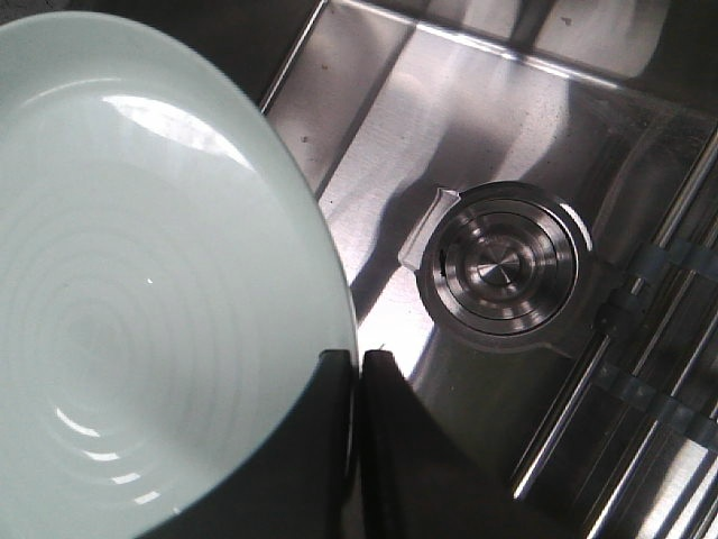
Question: Of the round drain at pixel (499, 271) and the plate at pixel (136, 292), is the latter farther from the camera? Format: JSON
Answer: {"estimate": false}

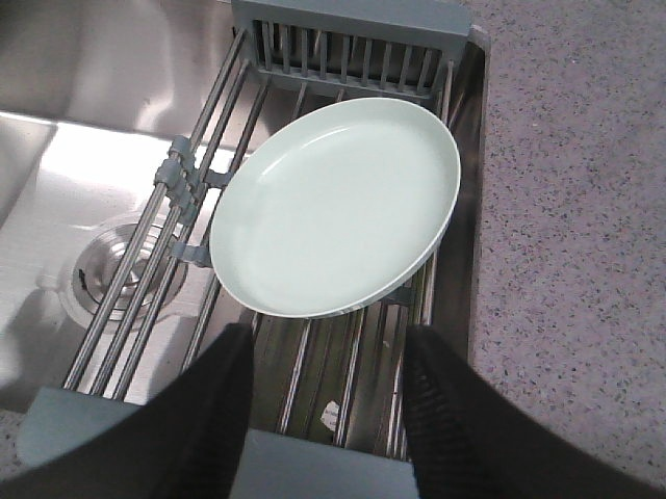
Question: Of the drying rack at pixel (348, 392) and pixel (554, 50), is the latter farther from the camera? Format: JSON
Answer: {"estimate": true}

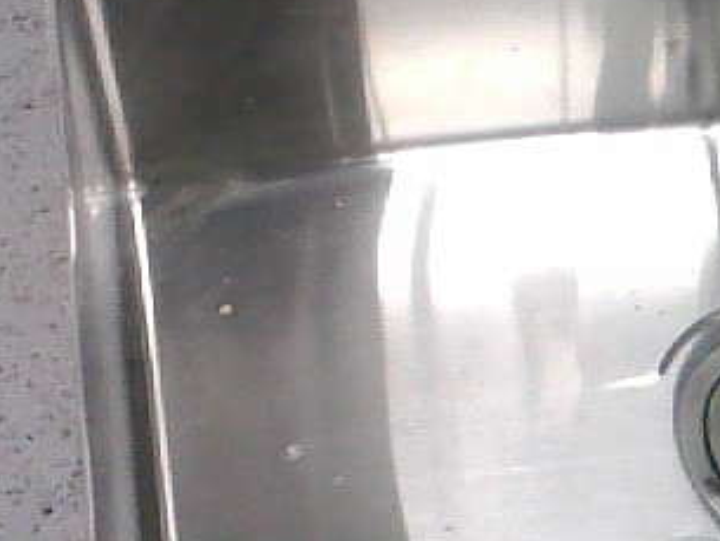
Question: Of pixel (506, 504) and pixel (88, 445), is the latter farther from the camera? Format: JSON
Answer: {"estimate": false}

